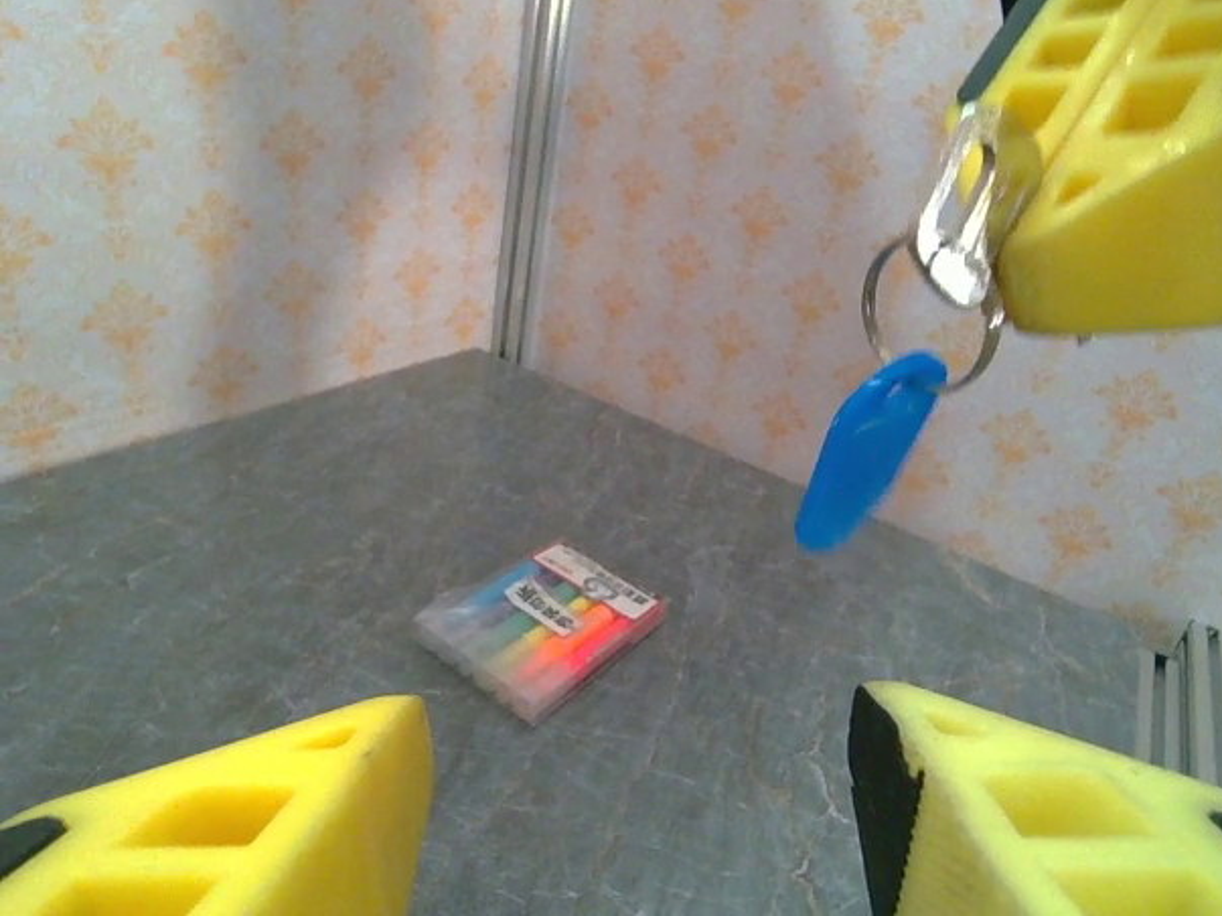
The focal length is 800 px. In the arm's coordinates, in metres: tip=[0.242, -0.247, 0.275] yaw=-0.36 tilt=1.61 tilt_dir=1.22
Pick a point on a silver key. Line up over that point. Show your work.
Silver key: pixel (969, 207)
Where the gripper would land: below the picture
Error right in the picture ≈ 0.033 m
Error up in the picture ≈ 0.038 m
Picture right, in the arm's axes = (cos(yaw), sin(yaw)) = (cos(-0.36), sin(-0.36)) = (0.936, -0.352)
Picture up, in the arm's axes = (-sin(yaw), cos(yaw)) = (0.352, 0.936)
Move = error right · picture right + error up · picture up = 0.033 · (0.936, -0.352) + 0.038 · (0.352, 0.936) = (0.044, 0.024) m
Target = tip + move = (0.242, -0.247) + (0.044, 0.024) = (0.286, -0.223) m
Length of the move = √(0.044² + 0.024²) = 0.050 m
Lined up already (within 0.02 m)? 0.050 ≥ 0.02, so no
